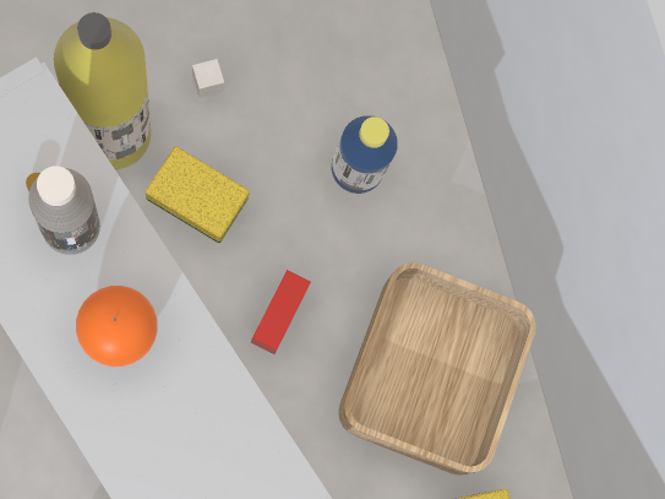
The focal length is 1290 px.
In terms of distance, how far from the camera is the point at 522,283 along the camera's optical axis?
1.678 meters

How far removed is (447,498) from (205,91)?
53.2 cm

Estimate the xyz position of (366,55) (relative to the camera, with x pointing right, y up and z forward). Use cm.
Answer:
(4.0, 22.8, 152.2)

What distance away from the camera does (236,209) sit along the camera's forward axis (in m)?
1.432

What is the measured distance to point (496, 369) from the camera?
1454 mm

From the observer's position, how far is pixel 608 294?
4.558ft

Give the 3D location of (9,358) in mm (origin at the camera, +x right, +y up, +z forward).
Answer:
(-353, -119, 1399)

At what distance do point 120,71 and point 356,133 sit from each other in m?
0.280

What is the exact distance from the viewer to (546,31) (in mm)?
1390

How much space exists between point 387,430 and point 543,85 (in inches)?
16.53

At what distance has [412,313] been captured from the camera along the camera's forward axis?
1.457 metres

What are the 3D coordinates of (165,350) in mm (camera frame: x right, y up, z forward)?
(-150, -90, 1157)

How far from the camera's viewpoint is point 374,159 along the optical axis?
1381 millimetres

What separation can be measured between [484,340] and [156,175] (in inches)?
16.22

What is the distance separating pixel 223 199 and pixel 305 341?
0.600 ft

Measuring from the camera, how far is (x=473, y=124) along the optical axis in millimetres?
1732

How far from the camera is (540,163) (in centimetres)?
150.5
